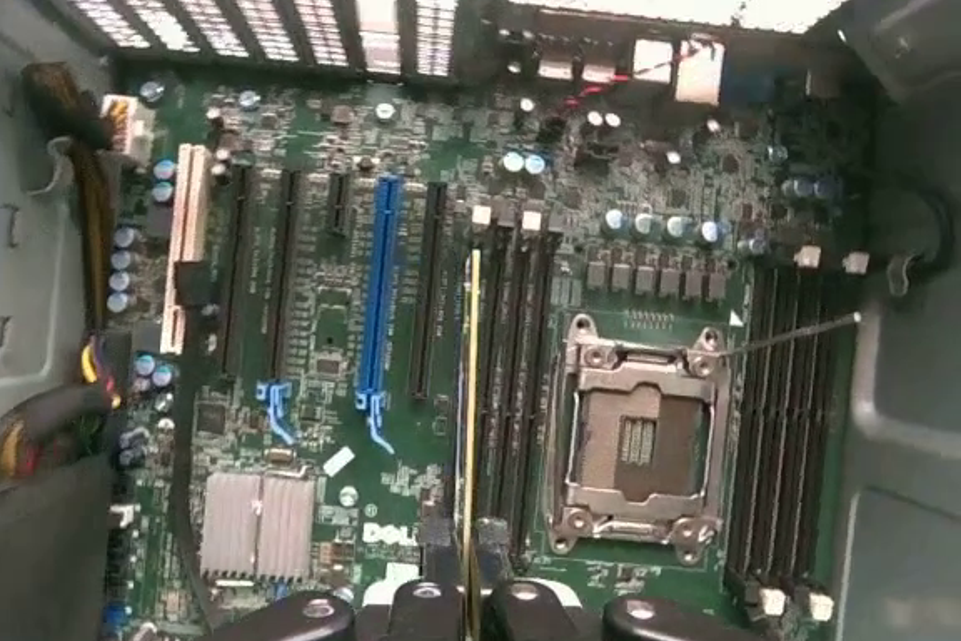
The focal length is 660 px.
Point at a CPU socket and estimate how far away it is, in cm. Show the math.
Position in the image: (636, 436)
Endpoints: (629, 539), (643, 346)
Apparent span = sqrt((643 - 629)^2 + (539 - 346)^2) = 194 px
True span ≈ 8.3 cm
Distance from the camera = focal length * true span / apparent span = 660 * 8.3 / 194 = 28.2 cm
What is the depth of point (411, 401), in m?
0.284
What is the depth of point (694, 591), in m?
0.285
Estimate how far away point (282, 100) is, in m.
0.283
